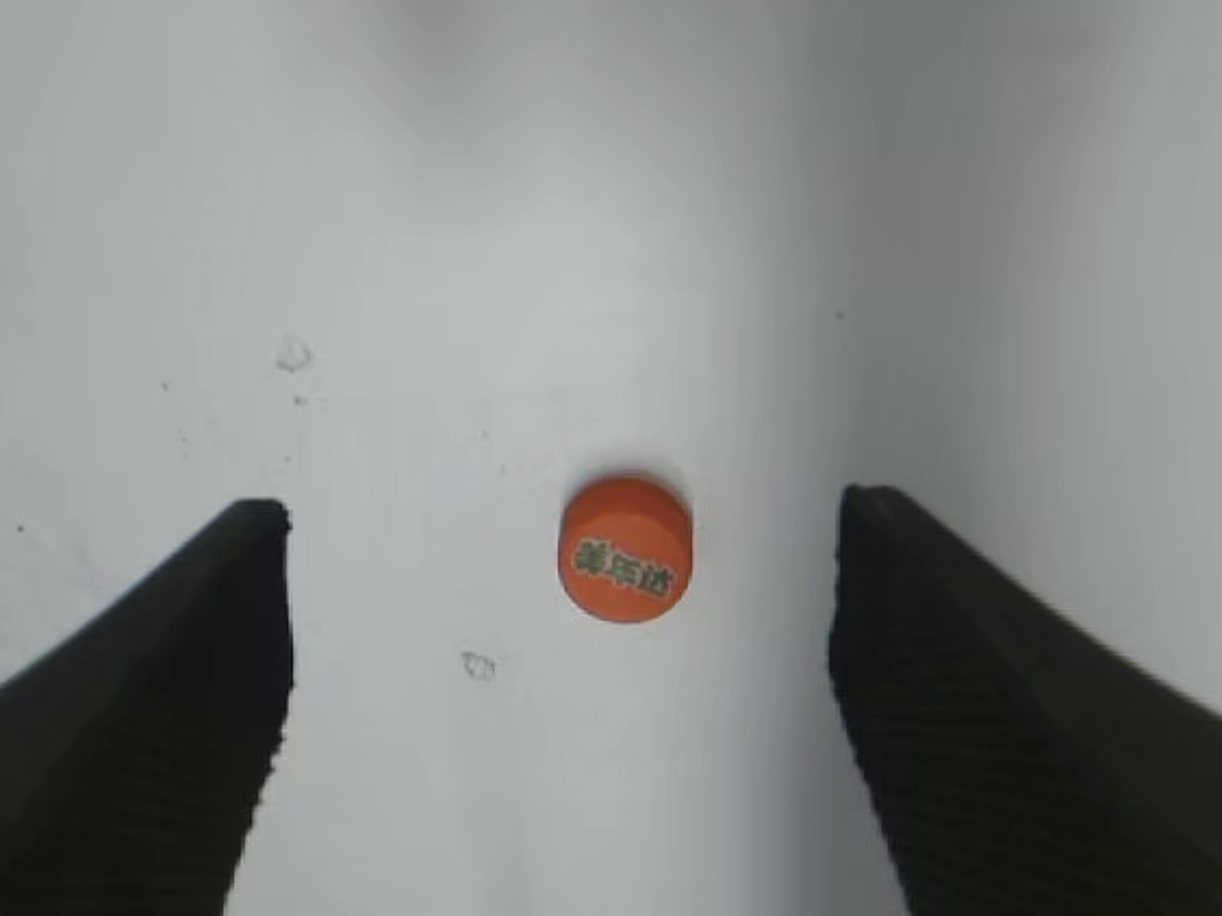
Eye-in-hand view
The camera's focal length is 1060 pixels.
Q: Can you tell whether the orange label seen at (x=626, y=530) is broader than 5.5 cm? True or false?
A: false
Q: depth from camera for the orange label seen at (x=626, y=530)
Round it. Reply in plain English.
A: The orange label seen at (x=626, y=530) is at a depth of 0.22 m.
